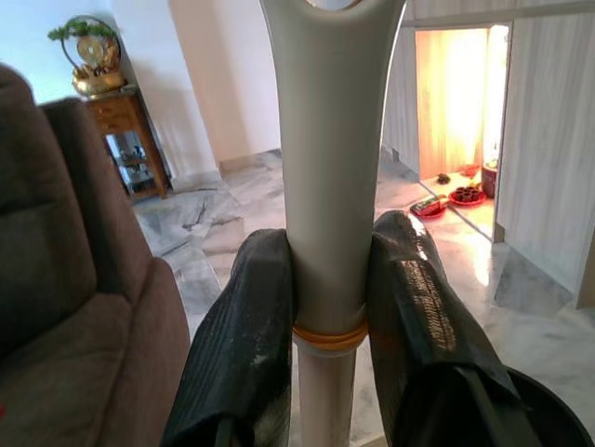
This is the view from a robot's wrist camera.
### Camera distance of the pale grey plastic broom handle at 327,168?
About 0.074 m

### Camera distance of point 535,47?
About 1.040 m

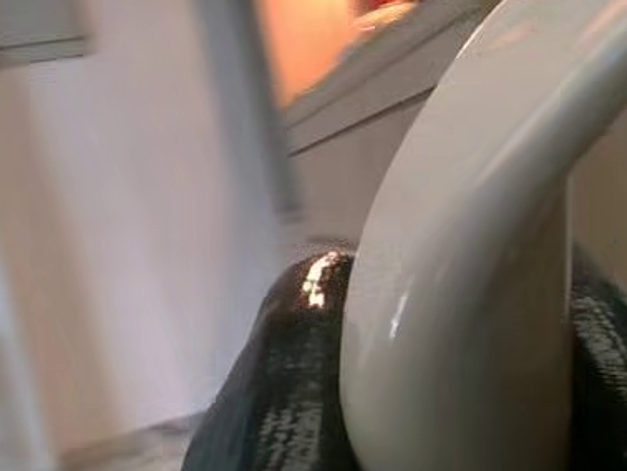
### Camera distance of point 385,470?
About 0.058 m

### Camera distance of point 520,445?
About 0.056 m

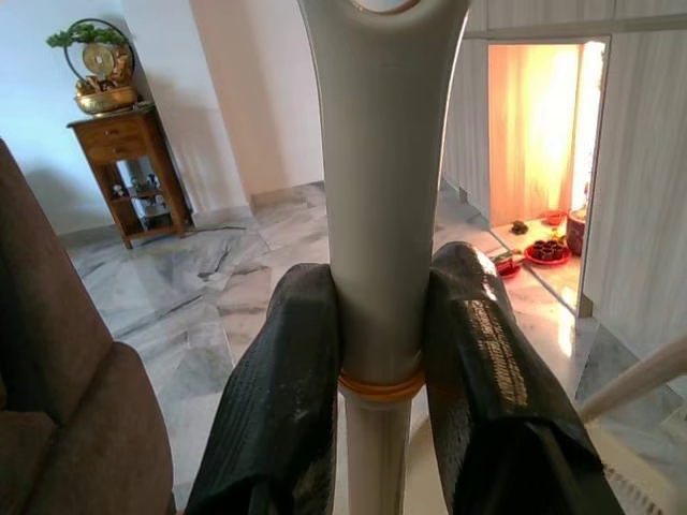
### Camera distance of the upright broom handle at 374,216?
About 0.078 m

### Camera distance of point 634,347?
About 1.067 m

